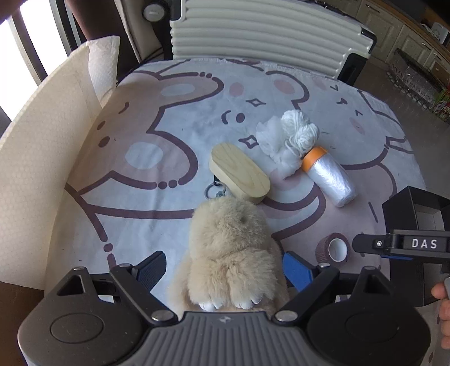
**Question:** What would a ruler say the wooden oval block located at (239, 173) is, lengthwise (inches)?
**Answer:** 3.7 inches, roughly.

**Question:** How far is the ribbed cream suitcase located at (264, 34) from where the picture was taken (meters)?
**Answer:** It's roughly 0.338 meters from the lens.

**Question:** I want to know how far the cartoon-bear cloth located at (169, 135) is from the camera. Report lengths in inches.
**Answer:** Its depth is about 12.2 inches.

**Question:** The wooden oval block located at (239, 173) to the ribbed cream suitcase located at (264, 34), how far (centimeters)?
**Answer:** It's about 34.9 centimeters.

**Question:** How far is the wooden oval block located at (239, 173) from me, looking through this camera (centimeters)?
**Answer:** Its depth is about 26.0 centimeters.

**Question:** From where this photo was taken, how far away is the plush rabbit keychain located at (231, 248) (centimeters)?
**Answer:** Approximately 16.9 centimeters.

